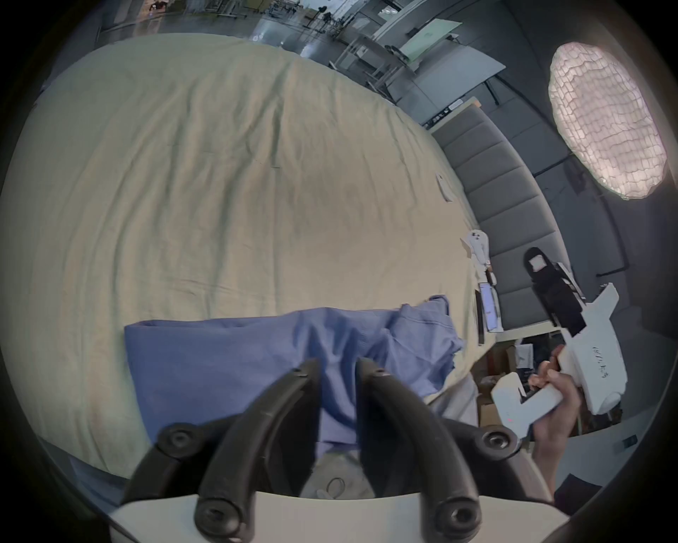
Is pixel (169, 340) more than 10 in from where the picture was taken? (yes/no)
No

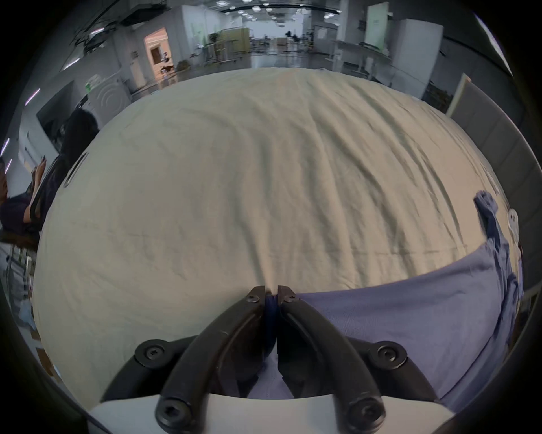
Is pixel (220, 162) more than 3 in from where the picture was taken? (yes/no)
Yes

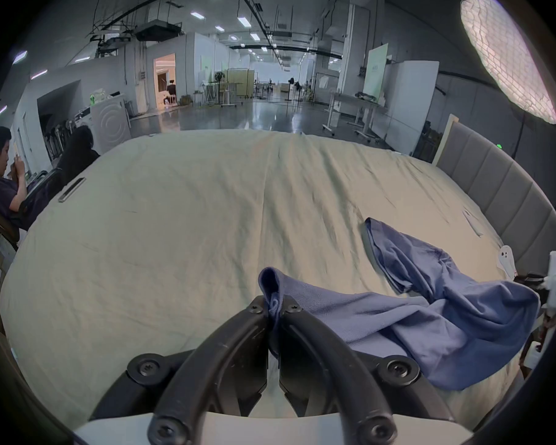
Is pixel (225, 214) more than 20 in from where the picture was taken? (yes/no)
No

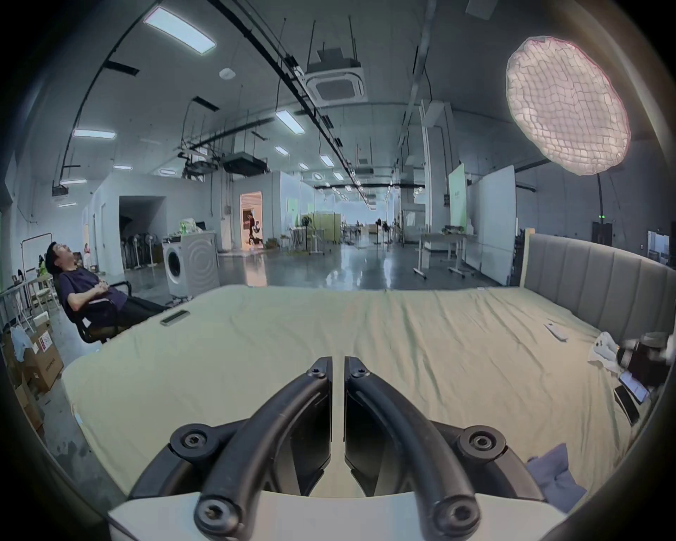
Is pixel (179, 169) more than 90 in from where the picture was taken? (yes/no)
Yes

